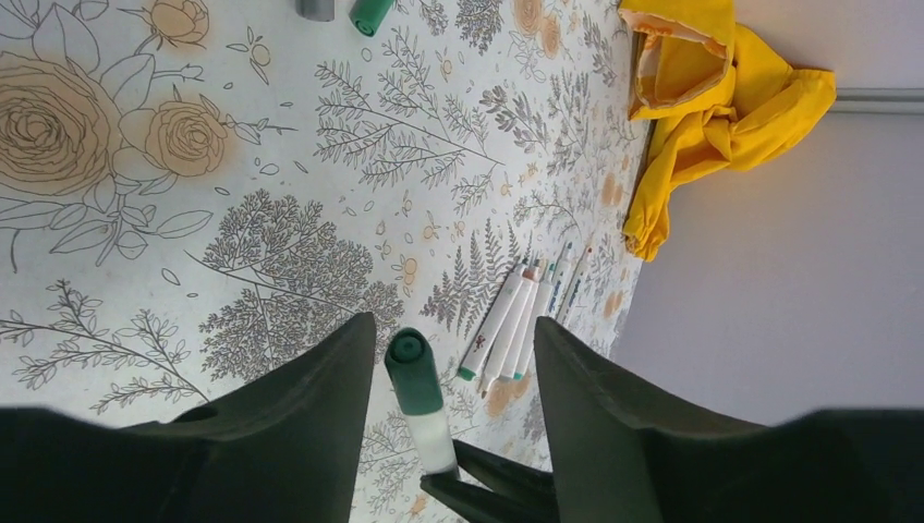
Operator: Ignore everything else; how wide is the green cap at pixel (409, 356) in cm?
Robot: 1.2 cm
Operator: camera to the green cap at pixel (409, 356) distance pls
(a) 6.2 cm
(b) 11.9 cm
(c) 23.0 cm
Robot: b
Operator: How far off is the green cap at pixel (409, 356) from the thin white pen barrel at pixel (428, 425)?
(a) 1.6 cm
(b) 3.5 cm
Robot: b
